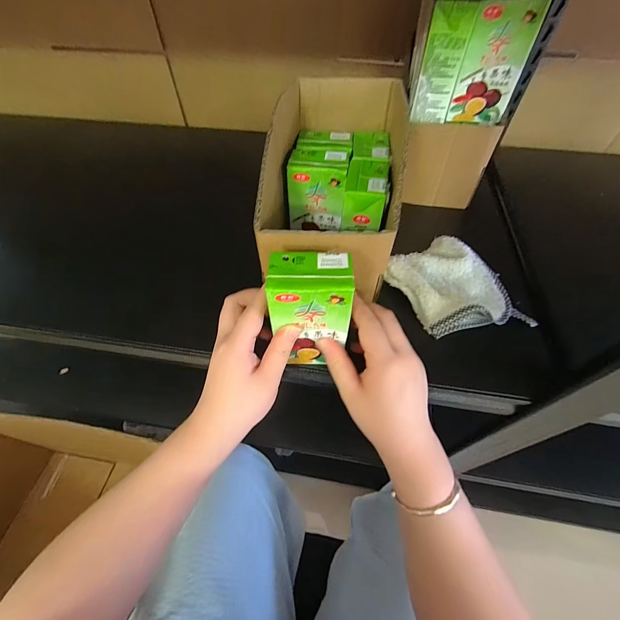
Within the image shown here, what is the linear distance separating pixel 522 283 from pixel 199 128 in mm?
841

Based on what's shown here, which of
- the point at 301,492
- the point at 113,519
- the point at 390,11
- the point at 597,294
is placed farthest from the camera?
the point at 301,492

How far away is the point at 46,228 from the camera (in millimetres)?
543

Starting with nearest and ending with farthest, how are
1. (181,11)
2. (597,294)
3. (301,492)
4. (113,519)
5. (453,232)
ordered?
(113,519), (181,11), (597,294), (453,232), (301,492)

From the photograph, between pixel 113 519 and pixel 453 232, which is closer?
pixel 113 519

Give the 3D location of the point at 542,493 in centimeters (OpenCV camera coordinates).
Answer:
(77.3, 61.0, 100.0)

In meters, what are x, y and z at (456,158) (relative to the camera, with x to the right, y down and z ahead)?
(0.191, -0.197, 0.390)

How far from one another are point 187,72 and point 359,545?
0.880 metres

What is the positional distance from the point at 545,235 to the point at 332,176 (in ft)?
2.107

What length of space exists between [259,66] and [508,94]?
0.449 m

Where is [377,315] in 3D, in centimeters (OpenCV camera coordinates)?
(5.7, 0.5, 25.4)

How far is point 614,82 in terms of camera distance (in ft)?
1.734

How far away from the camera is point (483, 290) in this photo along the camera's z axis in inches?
12.83

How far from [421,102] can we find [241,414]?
1.279 feet

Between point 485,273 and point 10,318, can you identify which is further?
point 10,318

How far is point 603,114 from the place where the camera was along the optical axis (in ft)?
1.815

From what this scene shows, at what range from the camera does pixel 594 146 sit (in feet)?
1.892

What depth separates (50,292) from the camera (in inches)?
23.23

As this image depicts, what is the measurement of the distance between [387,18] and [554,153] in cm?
44.7

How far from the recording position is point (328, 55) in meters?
0.530

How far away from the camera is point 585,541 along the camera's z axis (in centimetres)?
113.9

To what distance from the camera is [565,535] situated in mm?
1190
